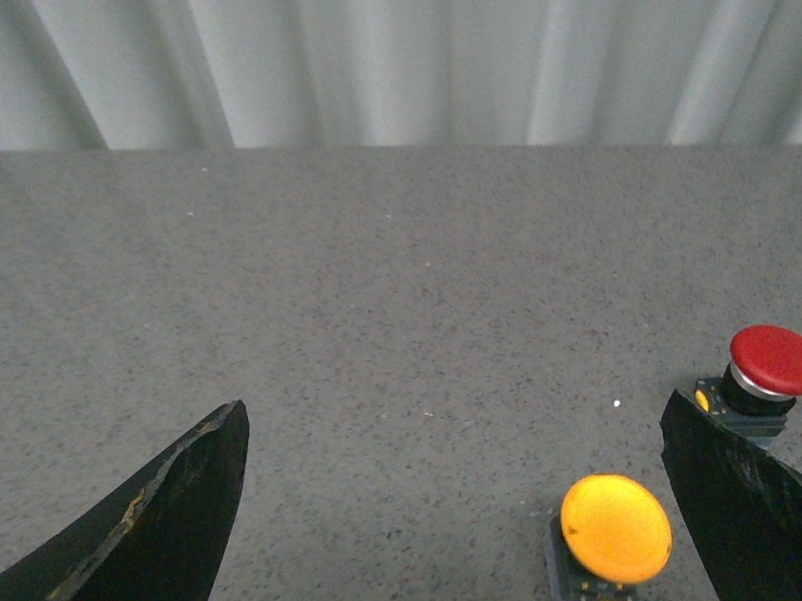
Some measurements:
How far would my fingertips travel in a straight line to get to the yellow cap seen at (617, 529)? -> 11.7 cm, roughly.
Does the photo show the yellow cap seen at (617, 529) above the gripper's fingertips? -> No.
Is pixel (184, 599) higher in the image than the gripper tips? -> No.
